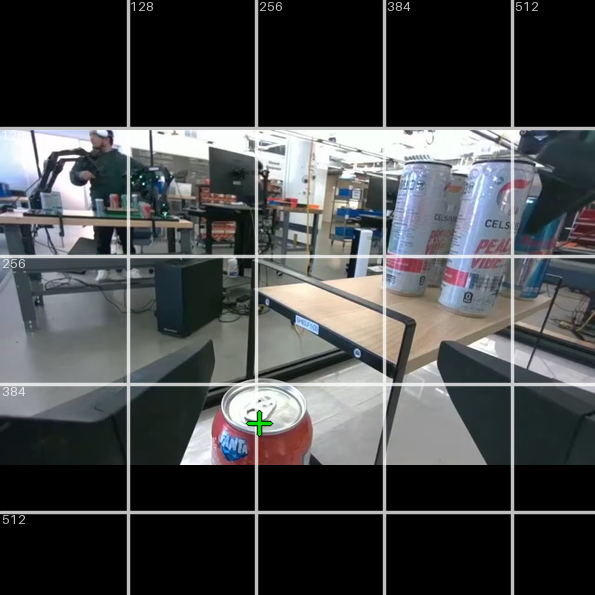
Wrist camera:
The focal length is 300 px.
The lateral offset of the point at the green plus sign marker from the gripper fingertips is 0.035m left.
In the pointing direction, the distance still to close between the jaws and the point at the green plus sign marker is 0.045m.
